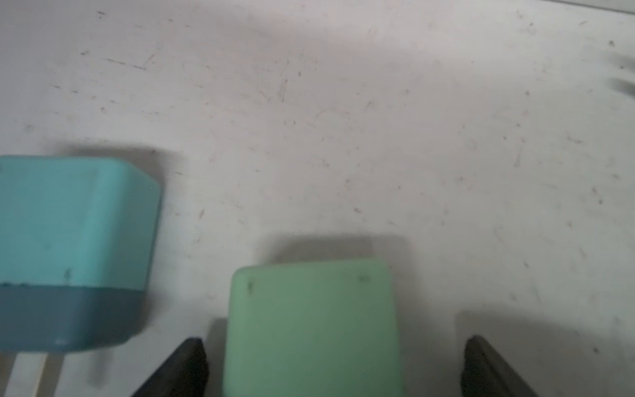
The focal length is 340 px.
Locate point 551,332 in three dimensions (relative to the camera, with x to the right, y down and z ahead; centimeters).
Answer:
(7.0, 3.7, 10.2)

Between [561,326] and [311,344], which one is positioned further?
[561,326]

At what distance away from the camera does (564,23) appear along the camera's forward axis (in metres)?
0.126

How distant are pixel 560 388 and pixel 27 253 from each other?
0.145 meters

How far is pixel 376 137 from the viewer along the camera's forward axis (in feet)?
0.390

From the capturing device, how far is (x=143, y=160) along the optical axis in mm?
122

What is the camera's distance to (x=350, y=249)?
0.363ft

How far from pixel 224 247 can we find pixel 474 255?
3.14 inches

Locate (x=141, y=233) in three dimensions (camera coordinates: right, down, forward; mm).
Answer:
(-52, 9, 105)

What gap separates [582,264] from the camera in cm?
10.5

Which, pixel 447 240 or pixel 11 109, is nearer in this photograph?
pixel 447 240

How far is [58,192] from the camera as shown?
0.305ft

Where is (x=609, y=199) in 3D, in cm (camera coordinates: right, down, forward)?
(9.8, 0.0, 10.9)

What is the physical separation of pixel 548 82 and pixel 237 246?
125 mm

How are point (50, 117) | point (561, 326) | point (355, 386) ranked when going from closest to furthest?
point (355, 386) < point (561, 326) < point (50, 117)

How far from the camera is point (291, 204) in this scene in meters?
0.115

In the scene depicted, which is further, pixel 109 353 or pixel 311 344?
pixel 109 353

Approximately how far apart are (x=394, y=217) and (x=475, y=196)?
0.093ft

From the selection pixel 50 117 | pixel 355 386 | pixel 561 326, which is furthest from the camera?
pixel 50 117

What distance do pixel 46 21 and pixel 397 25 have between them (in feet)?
0.473

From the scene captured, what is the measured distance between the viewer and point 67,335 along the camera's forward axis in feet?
0.280

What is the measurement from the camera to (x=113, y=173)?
9.5 cm

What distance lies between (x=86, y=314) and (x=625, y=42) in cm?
19.8
